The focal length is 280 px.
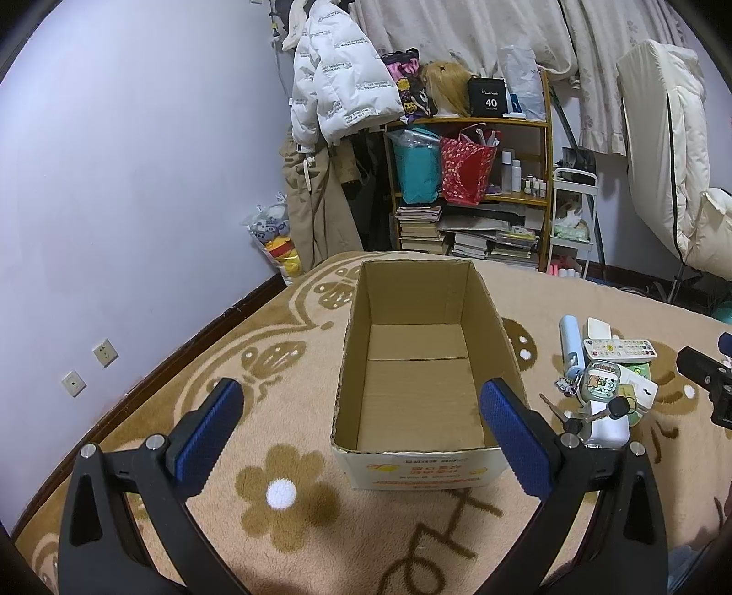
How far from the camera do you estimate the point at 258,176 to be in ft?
3.93

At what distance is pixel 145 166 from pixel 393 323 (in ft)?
3.52

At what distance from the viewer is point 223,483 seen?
23.4 centimetres

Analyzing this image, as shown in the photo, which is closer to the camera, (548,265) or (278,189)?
(548,265)

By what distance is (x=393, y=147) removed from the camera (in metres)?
1.03

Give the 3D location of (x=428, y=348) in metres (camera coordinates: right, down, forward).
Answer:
(0.088, 0.066, 0.362)

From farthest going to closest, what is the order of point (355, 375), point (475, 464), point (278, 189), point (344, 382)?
1. point (278, 189)
2. point (355, 375)
3. point (344, 382)
4. point (475, 464)

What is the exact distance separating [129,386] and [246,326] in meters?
0.85

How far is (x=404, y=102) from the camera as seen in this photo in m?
0.90

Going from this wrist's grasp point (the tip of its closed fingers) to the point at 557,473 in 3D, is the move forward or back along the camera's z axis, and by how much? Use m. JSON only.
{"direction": "back", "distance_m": 0.079}

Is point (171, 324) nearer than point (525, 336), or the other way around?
point (525, 336)

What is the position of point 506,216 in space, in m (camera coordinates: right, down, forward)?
(0.617, -0.352, 1.058)

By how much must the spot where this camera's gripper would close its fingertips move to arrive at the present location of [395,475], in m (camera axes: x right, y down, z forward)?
(0.025, 0.098, 0.052)

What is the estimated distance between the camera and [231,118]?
0.99 m

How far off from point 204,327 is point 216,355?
825 millimetres

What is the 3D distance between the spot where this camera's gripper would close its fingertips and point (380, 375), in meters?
0.22

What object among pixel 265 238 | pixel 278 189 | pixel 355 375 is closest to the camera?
pixel 355 375

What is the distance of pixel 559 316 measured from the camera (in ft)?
1.25

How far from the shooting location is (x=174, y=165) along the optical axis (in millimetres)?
850

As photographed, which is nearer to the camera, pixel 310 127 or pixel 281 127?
pixel 310 127

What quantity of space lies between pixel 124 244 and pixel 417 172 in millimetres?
1155

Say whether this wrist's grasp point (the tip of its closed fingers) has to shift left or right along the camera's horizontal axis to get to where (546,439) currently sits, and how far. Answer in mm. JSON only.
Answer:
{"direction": "right", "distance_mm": 54}

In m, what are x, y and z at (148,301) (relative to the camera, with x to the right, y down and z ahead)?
(-0.837, 0.011, 0.879)

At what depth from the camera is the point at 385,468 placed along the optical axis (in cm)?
17.5

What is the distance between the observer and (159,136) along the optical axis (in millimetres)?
751

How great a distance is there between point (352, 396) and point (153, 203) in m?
1.07

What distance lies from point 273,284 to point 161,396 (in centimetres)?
107.8
